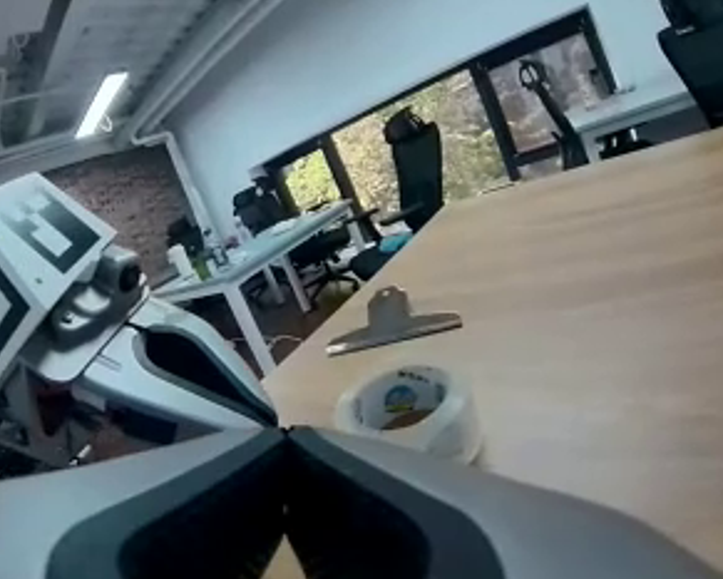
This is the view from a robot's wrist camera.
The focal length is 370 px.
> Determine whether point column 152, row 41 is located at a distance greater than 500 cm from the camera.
no
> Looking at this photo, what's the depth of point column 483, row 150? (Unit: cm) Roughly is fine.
297 cm
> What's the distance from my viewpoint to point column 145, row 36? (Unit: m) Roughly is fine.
2.67 m
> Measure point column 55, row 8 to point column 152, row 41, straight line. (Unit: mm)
1420 mm
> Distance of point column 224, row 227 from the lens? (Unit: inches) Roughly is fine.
187 in
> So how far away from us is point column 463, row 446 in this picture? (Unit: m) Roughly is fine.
0.26 m
